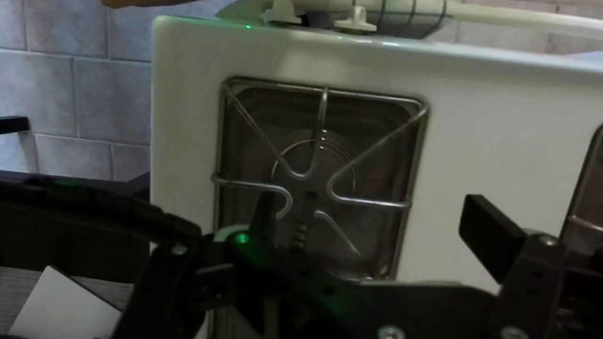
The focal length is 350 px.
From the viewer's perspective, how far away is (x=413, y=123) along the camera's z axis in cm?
36.5

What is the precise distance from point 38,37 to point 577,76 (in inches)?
69.03

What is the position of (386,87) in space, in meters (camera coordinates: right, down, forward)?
(0.086, -0.087, 0.359)

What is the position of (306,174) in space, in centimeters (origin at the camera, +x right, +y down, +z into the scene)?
(0.4, 0.4, 37.7)

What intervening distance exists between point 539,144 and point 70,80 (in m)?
1.64

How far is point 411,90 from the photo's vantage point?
35.8 centimetres

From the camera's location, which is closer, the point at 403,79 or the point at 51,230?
the point at 403,79

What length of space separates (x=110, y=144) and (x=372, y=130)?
143.2 cm

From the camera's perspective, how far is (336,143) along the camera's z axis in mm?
375

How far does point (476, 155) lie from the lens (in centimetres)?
36.7

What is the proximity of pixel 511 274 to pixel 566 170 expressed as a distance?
1.156ft

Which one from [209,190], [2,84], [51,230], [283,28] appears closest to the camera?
[283,28]

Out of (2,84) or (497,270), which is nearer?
(497,270)

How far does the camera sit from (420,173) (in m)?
0.38

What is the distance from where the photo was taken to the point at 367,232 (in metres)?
0.40

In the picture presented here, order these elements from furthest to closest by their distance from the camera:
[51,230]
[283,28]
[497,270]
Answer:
[51,230], [283,28], [497,270]

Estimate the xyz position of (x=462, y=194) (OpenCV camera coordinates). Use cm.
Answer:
(17.4, 2.5, 37.7)

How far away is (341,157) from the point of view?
0.38 meters

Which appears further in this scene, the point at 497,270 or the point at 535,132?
the point at 535,132

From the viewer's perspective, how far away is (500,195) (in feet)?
1.23

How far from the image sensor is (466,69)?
1.148ft

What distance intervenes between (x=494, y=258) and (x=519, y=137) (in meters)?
0.28

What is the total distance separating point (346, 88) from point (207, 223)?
22.4cm
